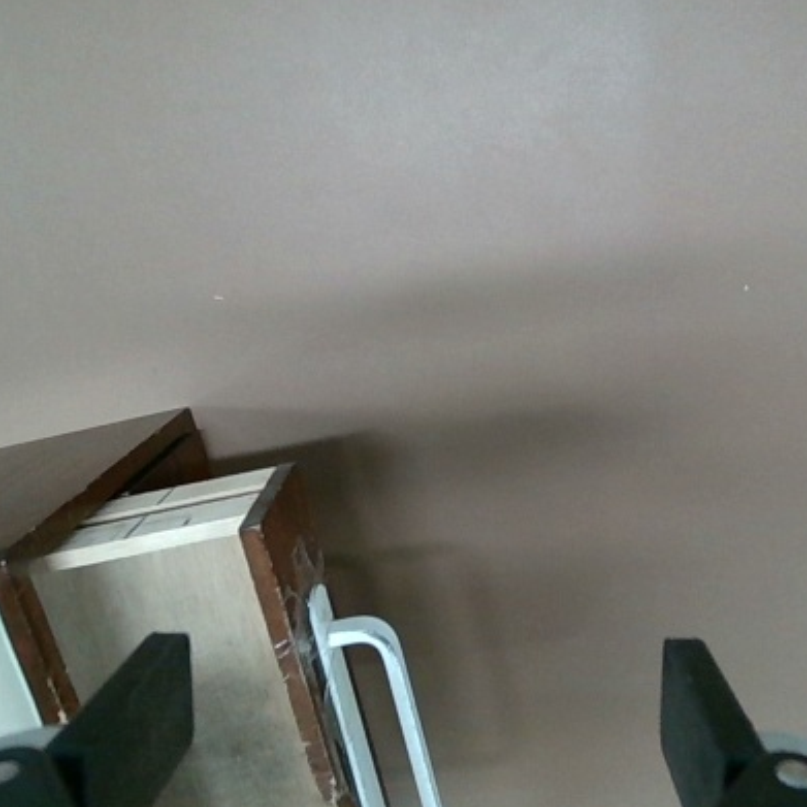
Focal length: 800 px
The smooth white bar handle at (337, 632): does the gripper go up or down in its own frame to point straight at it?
down
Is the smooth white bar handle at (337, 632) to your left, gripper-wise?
yep
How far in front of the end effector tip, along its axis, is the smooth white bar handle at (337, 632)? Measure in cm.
20.1
